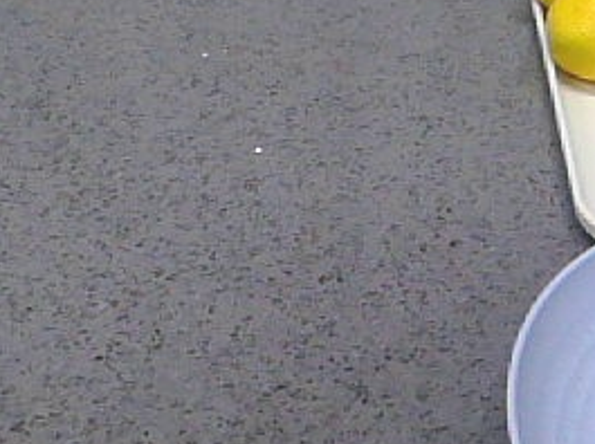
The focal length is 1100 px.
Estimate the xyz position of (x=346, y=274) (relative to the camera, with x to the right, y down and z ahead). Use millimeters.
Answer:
(19, 20, 436)

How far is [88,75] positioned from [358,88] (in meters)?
0.144

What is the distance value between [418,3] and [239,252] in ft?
0.812

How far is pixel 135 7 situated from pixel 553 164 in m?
0.279

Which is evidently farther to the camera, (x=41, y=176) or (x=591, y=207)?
(x=41, y=176)

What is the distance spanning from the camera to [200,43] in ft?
1.977

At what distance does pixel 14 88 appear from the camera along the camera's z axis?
0.573m

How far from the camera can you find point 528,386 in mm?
350

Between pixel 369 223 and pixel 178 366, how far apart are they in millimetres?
108

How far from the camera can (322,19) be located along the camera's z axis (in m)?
0.622

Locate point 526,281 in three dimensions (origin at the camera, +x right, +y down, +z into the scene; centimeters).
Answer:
(8.8, 2.3, 42.9)

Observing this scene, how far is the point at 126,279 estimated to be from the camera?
44.2 centimetres

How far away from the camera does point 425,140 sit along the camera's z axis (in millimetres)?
512

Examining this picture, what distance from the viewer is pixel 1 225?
1.558 feet

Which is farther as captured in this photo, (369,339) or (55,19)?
(55,19)

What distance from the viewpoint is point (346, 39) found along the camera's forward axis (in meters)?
0.599

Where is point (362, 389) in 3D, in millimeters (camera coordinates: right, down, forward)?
(22, 57, 388)

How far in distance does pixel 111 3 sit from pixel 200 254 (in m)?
0.257

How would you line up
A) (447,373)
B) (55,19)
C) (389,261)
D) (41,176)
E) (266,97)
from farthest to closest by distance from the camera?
(55,19) > (266,97) > (41,176) > (389,261) > (447,373)

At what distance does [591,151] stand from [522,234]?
7.1 centimetres

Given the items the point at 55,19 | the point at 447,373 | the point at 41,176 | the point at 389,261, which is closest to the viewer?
the point at 447,373

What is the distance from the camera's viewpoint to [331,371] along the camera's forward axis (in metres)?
0.395

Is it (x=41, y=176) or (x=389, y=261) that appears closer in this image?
(x=389, y=261)
